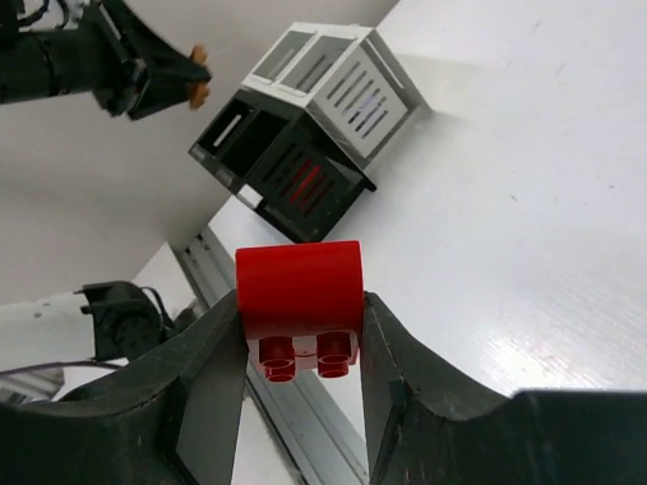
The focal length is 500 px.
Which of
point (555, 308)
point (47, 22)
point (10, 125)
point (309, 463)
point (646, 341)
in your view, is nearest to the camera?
point (646, 341)

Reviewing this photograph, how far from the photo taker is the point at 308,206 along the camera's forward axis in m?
0.543

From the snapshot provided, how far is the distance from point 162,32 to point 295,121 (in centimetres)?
34.7

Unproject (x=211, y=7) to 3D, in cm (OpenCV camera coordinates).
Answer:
(-16.3, -34.2, 72.0)

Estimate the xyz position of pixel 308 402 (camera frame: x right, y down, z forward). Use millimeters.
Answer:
(-14, 149, 467)

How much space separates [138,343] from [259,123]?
0.879ft

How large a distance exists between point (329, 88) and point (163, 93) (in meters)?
0.168

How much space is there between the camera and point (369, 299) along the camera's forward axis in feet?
0.442

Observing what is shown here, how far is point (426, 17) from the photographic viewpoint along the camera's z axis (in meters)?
0.697

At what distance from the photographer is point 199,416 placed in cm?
8.8

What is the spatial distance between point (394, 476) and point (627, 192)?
1.239 ft

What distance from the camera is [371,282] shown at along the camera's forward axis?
19.34 inches

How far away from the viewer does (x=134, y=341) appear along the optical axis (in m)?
0.502

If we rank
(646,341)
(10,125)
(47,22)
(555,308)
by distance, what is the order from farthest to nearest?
1. (10,125)
2. (47,22)
3. (555,308)
4. (646,341)

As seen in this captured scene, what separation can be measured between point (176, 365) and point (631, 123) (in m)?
0.433

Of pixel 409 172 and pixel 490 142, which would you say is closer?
pixel 490 142

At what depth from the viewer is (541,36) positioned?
0.523 m

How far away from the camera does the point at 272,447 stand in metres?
0.452

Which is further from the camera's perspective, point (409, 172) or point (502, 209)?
point (409, 172)

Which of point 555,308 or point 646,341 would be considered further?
point 555,308

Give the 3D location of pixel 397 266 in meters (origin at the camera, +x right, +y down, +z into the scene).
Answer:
(0.071, 0.023, 0.481)

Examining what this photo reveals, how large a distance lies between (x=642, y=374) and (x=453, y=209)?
216mm

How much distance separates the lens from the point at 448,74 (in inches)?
23.30
